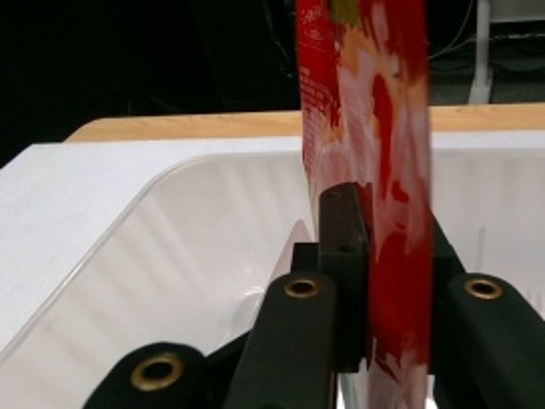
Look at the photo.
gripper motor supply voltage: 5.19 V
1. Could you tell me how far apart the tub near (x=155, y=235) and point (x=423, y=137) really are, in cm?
It comes to 16.9 cm.
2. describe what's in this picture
A black gripper is holding a shiny red packet above a translucent plastic bin on a white surface with a wooden edge behind it.
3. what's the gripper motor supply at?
The gripper motor supply is at 5.19 V.
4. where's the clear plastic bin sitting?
on a white surface
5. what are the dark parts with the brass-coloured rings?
the gripper's finger linkages
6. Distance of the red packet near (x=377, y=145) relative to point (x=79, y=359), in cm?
Best guess: 15.0 cm.
